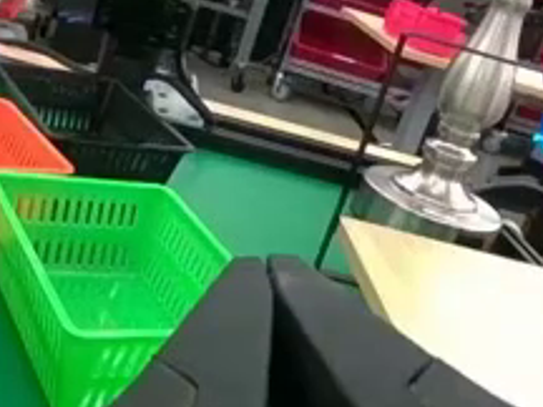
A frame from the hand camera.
> Which has the larger distance to the camera, the surface at (511, 320) or the surface at (529, 164)?
The farther one is the surface at (529, 164).
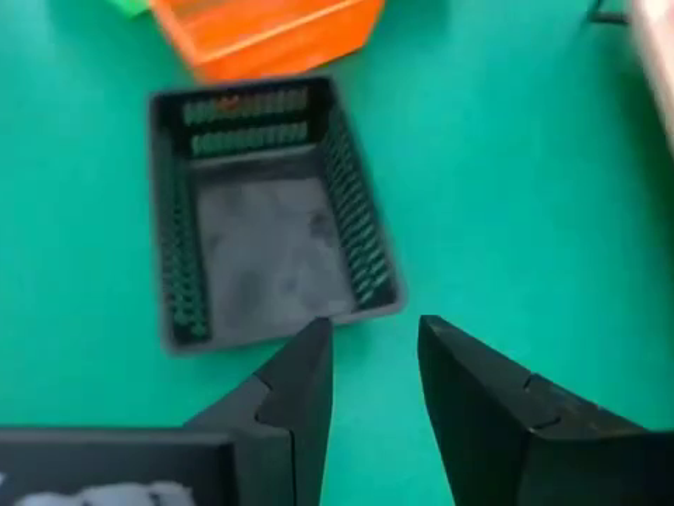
> Which has the larger distance to the camera, the surface at (506, 78) or the surface at (114, 347)?
The farther one is the surface at (506, 78).
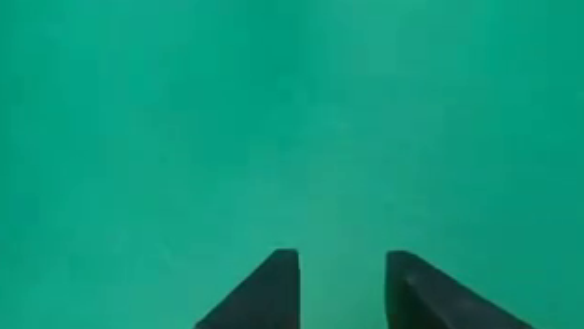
> Which has the larger distance to the camera, the surface at (219, 314) or the surface at (10, 4)?
The farther one is the surface at (10, 4).
